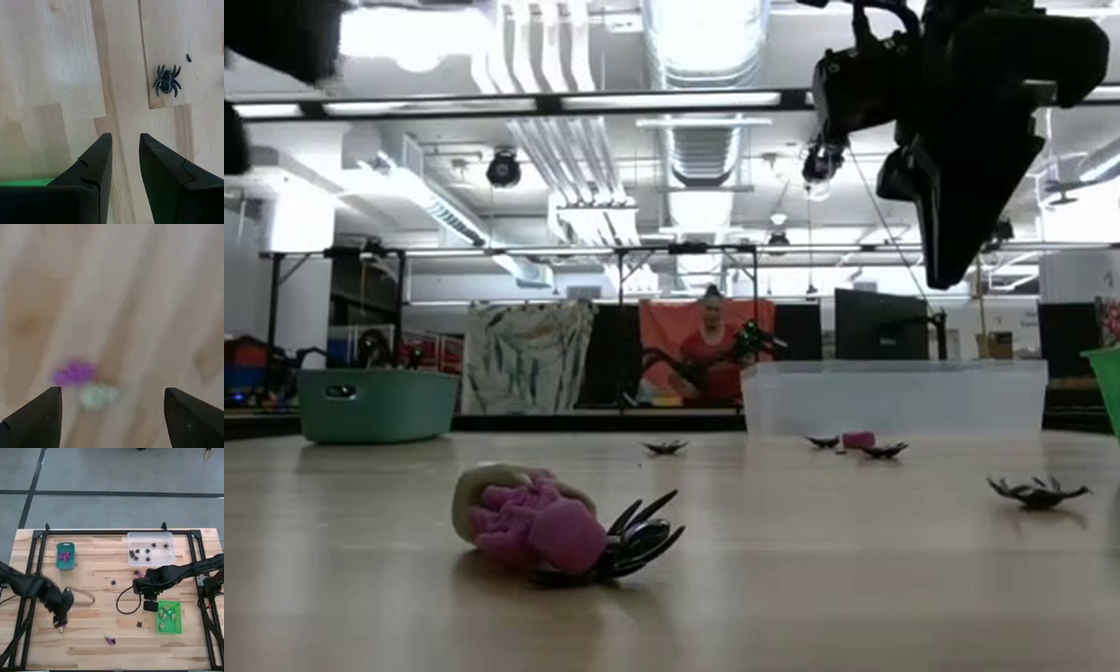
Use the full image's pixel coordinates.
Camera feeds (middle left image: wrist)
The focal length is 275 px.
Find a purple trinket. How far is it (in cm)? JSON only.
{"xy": [72, 373], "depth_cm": 22.5}
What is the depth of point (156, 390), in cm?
25.7
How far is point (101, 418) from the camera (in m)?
0.25
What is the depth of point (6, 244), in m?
0.19
